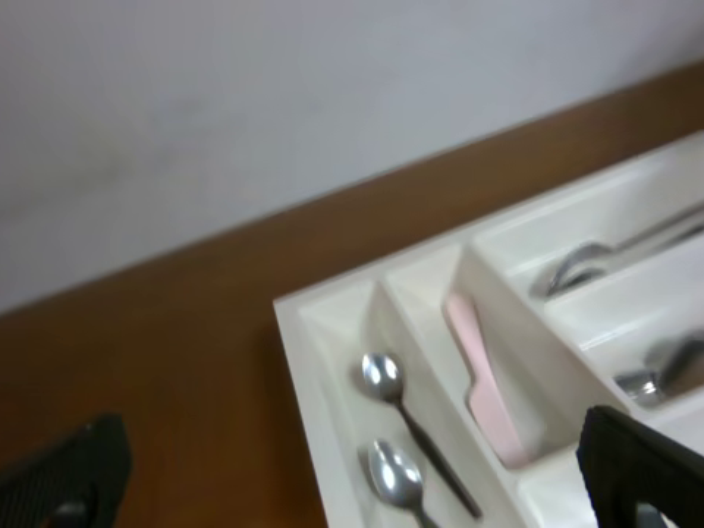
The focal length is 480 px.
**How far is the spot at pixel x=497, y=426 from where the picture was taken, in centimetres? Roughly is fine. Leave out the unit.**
32

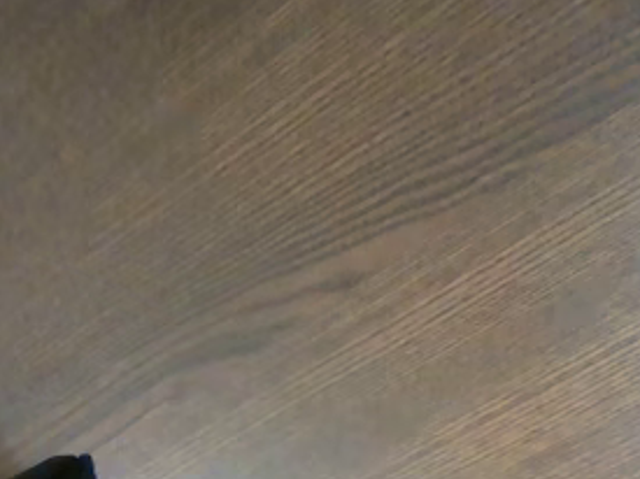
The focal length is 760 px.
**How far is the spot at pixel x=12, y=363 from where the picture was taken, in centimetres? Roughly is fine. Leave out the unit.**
36

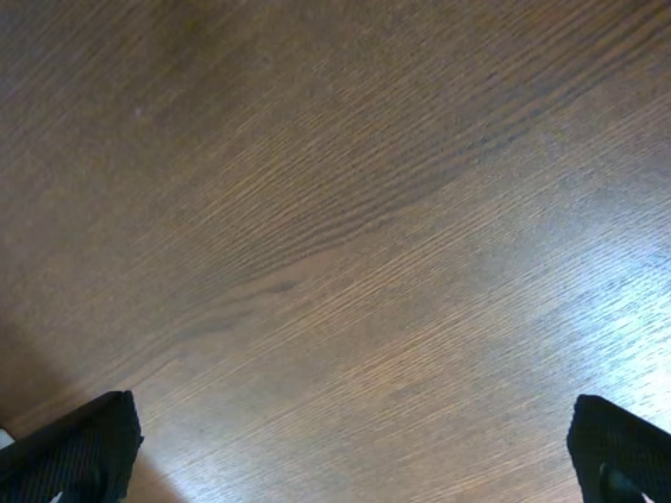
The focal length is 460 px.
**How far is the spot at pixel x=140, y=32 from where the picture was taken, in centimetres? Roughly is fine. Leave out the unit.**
27

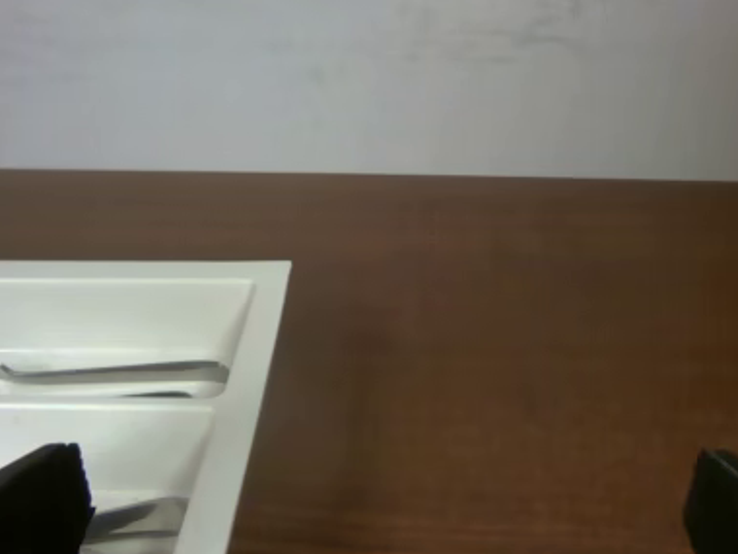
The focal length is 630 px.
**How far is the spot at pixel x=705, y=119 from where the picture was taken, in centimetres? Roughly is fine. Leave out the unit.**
57

